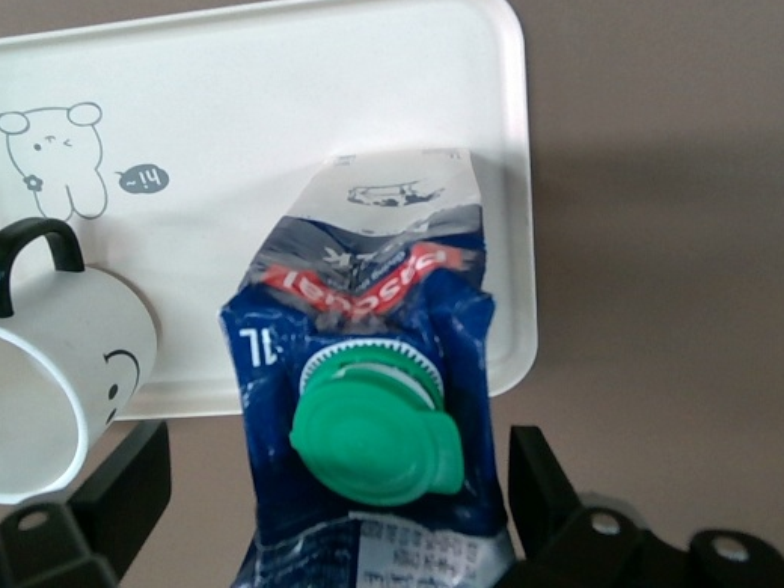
Sideways distance, fingertips to the milk at 364,364? 0.6cm right, roughly.
distance camera the milk at 364,364 It's about 11.7cm away.
